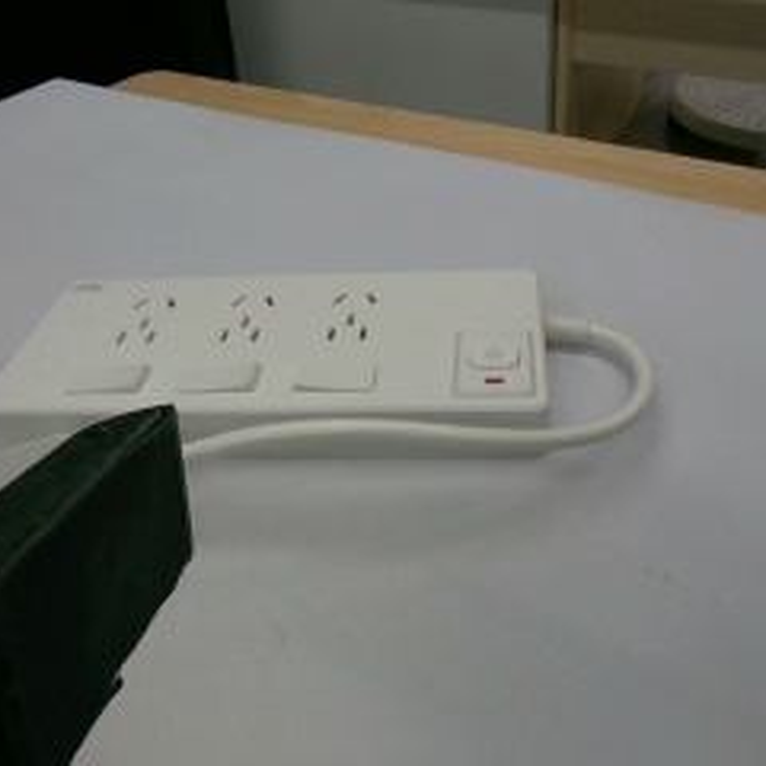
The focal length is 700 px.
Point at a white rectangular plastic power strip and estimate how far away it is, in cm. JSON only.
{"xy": [403, 346], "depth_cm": 26.5}
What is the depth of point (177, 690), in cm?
19.6
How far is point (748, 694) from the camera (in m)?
0.18
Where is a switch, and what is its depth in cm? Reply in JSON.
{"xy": [119, 378], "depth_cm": 26.1}
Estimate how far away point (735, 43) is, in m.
1.26
